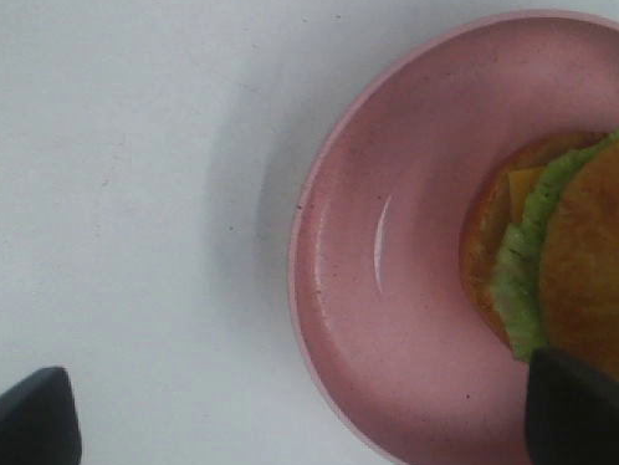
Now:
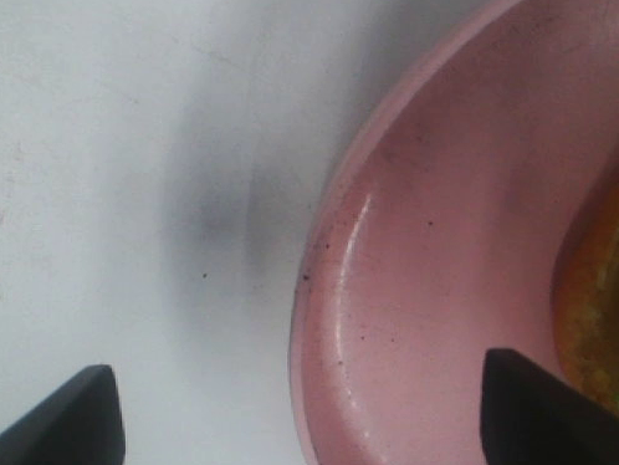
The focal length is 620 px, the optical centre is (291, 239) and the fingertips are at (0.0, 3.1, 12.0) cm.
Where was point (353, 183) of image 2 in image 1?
[327, 163]
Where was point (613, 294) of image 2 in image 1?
[490, 233]
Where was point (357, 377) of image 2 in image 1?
[330, 303]
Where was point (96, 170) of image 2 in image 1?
[168, 154]
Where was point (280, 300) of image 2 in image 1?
[280, 247]
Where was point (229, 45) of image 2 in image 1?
[257, 81]
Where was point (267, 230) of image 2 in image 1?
[274, 199]
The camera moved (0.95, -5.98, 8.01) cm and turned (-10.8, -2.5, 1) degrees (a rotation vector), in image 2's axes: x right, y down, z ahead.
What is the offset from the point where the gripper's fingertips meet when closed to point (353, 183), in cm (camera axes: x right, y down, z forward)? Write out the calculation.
Match in image 1: (327, 163)
Lens distortion: small
With the camera's turn undone = (327, 163) rotated by (10.8, 2.5, -1) degrees = (354, 39)
Shift in y = 39 − 183 = -144 px
Pixels from centre = 39 − 239 = -200 px
Depth = (focal length × move down − pixels from centre × move ahead) / shift = (620 × (-5.98) − (-200) × 8.01) / (-144) = (-3707.6 − (-1602)) / (-144) = -2105.6 / (-144) = 14.6 cm
Right of the camera = (x − centre x) × depth / focal length = (353 − 291) × 14.6 / 620 = 1.5 cm
Down from the camera = (y − centre y) × depth / focal length = (183 − 239) × 14.6 / 620 = -1.3 cm
Offset = (right, down, depth) − fingertips = (1.5, -1.3, 14.6) − (0.0, 3.1, 12.0) = (1.5, -4.4, 2.6) cm
Between the fingers? no
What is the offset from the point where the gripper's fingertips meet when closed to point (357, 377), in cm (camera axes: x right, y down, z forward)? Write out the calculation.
Match in image 1: (330, 303)
Lens distortion: small
With the camera's turn undone = (330, 303) rotated by (10.8, 2.5, -1) degrees = (357, 185)
Shift in y = 185 − 377 = -192 px
Pixels from centre = 185 − 239 = -54 px
Depth = (focal length × move down − pixels from centre × move ahead) / shift = (620 × (-5.98) − (-54) × 8.01) / (-192) = (-3707.6 − (-432.54)) / (-192) = -3275.06 / (-192) = 17.1 cm
Right of the camera = (x − centre x) × depth / focal length = (357 − 291) × 17.1 / 620 = 1.8 cm
Down from the camera = (y − centre y) × depth / focal length = (377 − 239) × 17.1 / 620 = 3.8 cm
Offset = (right, down, depth) − fingertips = (1.8, 3.8, 17.1) − (0.0, 3.1, 12.0) = (1.8, 0.7, 5.1) cm
Between the fingers? no
